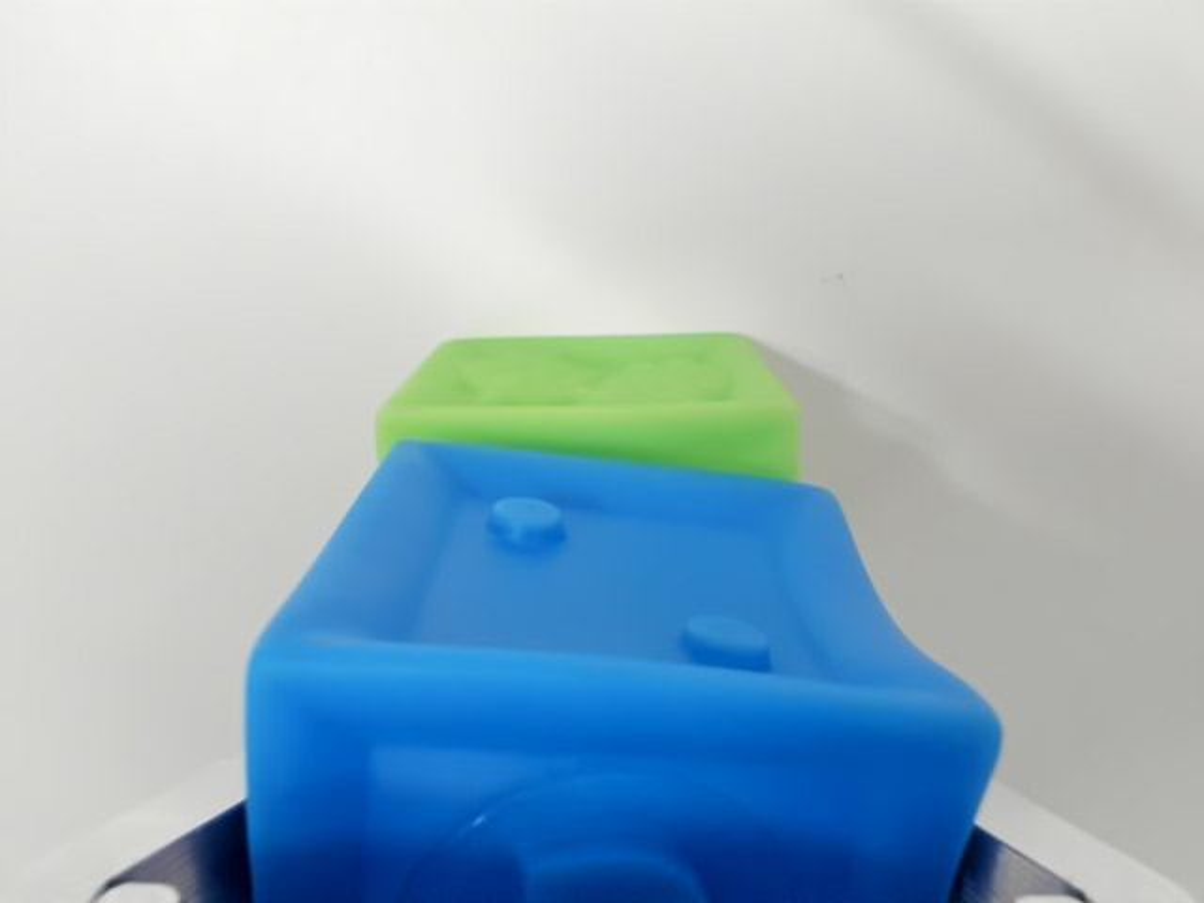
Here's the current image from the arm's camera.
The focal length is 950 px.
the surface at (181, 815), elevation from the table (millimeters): 95
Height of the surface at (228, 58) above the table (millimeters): 0
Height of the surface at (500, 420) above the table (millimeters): 50
